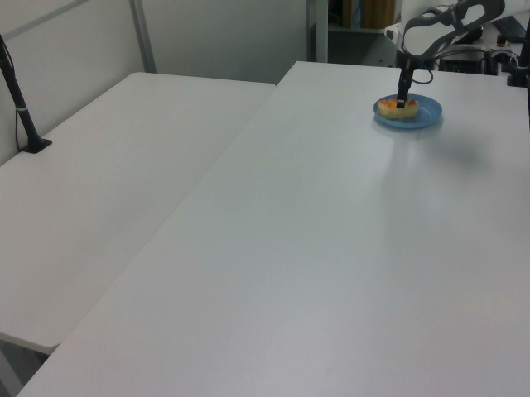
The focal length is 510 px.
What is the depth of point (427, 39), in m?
1.15
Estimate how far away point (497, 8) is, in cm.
102.5
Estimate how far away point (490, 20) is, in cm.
105.2
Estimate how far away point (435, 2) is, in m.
1.21
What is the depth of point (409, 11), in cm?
124.8
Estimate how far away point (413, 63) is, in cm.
135.2
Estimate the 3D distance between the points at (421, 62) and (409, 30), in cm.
20.5
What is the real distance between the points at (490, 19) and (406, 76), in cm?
35.3
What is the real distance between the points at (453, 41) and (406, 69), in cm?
18.0
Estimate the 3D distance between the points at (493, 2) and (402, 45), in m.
0.32
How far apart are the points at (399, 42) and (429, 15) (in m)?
0.15
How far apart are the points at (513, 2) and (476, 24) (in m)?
0.08
